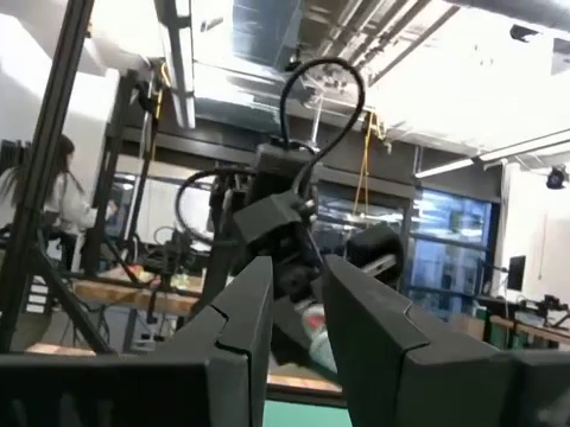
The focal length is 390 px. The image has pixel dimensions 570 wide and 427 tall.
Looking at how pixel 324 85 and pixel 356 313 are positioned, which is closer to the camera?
pixel 356 313

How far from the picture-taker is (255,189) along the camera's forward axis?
35.4 centimetres

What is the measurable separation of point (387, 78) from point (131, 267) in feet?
10.76

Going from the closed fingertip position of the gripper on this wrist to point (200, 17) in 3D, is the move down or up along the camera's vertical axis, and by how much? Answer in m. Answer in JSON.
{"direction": "up", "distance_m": 1.803}

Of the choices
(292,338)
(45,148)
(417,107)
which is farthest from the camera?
(417,107)

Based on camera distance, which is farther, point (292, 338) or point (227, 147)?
point (227, 147)

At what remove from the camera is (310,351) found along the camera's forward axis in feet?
0.88

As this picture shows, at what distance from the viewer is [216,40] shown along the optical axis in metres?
3.73

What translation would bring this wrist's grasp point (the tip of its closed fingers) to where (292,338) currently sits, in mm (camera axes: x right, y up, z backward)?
(0, -70, -163)

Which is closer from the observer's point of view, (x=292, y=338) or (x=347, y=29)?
(x=292, y=338)

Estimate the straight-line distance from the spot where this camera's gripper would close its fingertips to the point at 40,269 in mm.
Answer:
753

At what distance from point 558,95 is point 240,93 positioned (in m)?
3.17

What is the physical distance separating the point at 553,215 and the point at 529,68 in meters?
2.20

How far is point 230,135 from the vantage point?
17.043 ft

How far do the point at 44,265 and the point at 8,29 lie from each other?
13.079 feet

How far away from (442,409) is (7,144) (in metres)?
4.43

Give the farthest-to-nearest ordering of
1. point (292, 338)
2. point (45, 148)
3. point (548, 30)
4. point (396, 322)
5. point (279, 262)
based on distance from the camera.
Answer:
point (548, 30)
point (45, 148)
point (279, 262)
point (292, 338)
point (396, 322)

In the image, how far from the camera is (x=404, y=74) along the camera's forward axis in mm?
3959

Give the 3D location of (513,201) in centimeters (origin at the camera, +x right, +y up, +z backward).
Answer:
(314.9, 17.3, -542.9)

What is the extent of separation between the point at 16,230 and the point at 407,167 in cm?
535.4

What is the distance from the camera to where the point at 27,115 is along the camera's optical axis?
3.70 m

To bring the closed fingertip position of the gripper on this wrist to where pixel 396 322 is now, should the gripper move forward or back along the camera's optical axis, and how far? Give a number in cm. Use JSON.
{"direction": "back", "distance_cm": 4.1}

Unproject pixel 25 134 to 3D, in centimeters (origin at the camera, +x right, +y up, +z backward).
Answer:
(-258.4, 78.6, -368.5)

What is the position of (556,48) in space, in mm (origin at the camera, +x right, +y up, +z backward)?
(2061, 1260, -2989)

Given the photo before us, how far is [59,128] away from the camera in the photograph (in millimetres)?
729

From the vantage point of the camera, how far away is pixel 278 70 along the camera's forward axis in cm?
398.2

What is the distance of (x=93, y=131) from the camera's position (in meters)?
3.94
